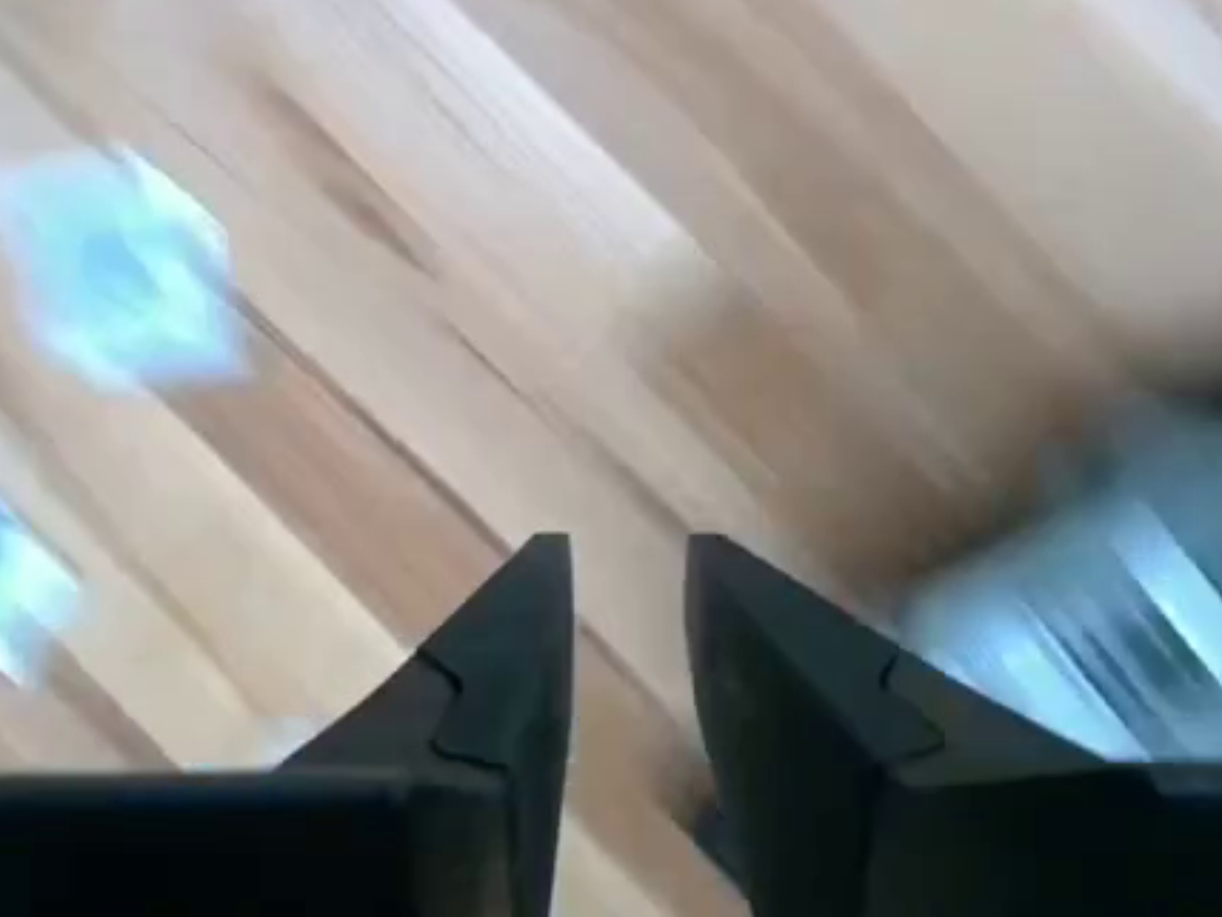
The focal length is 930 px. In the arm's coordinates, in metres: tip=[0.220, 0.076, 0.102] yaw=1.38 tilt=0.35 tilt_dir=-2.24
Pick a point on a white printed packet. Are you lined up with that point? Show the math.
White printed packet: pixel (118, 247)
Where the gripper would land: (738, 403)
Error right in the picture ≈ -0.167 m
Error up in the picture ≈ 0.033 m
Picture right, in the arm's axes = (cos(yaw), sin(yaw)) = (cos(1.38), sin(1.38)) = (0.190, 0.982)
Picture up, in the arm's axes = (-sin(yaw), cos(yaw)) = (-0.982, 0.190)
Move = error right × picture right + error up × picture up = -0.167 × (0.190, 0.982) + 0.033 × (-0.982, 0.190) = (-0.064, -0.158) m
New position = tip + move = (0.220, 0.076) + (-0.064, -0.158) = (0.156, -0.082) m
Distance to move = √((-0.064)² + (-0.158)²) = 0.170 m
Lined up (within 0.02 m)? 0.170 ≥ 0.02, so no
